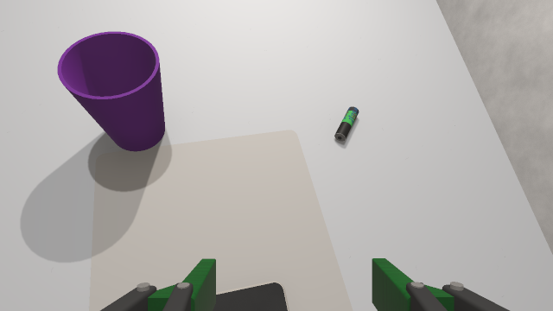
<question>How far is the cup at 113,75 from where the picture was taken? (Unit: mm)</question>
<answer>334 mm</answer>
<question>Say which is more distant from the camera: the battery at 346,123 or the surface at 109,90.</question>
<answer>The battery at 346,123</answer>
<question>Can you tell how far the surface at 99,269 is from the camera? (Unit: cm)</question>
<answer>29.1 cm</answer>
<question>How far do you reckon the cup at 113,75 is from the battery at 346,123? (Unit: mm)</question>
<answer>269 mm</answer>
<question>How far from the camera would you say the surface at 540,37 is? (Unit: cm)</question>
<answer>52.8 cm</answer>
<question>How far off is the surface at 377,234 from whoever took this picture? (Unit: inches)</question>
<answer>13.4 in</answer>
